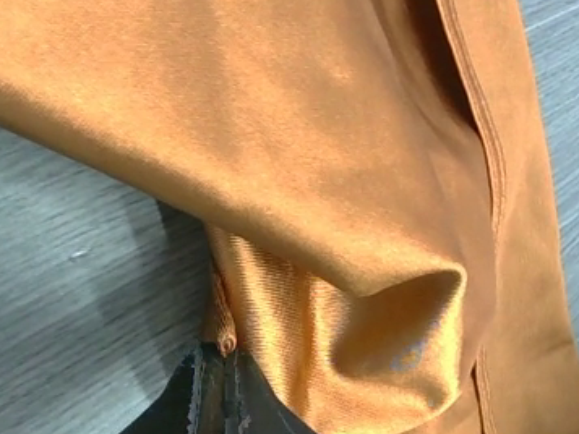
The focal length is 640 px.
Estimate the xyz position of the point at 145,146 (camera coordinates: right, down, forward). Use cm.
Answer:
(-2.8, -1.4, 12.5)

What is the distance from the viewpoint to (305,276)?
15.8 cm

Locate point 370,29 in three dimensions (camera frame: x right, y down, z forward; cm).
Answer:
(2.0, -4.8, 17.2)

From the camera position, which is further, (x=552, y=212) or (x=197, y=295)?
(x=552, y=212)

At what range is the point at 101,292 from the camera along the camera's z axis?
0.482 ft

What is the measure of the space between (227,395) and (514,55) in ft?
0.628

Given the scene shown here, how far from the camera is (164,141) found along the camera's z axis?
0.418 ft

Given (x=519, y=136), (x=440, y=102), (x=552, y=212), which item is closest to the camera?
(x=440, y=102)

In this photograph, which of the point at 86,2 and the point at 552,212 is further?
the point at 552,212

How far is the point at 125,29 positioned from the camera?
0.129 metres

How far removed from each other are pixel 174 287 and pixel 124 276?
0.049ft

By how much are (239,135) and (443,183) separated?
98mm

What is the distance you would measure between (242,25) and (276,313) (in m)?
0.067

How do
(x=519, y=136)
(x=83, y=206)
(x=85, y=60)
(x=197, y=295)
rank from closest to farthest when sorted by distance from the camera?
(x=85, y=60) → (x=83, y=206) → (x=197, y=295) → (x=519, y=136)

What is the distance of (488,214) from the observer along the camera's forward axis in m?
0.236

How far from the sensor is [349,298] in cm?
16.3

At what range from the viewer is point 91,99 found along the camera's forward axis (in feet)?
0.397

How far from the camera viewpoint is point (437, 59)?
0.719 feet

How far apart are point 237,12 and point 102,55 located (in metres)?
0.034

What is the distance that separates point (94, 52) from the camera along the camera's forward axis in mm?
124

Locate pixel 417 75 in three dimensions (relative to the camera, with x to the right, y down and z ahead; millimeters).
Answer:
(41, -45, 214)

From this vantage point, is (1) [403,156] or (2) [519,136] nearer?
(1) [403,156]

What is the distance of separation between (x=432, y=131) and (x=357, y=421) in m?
0.100
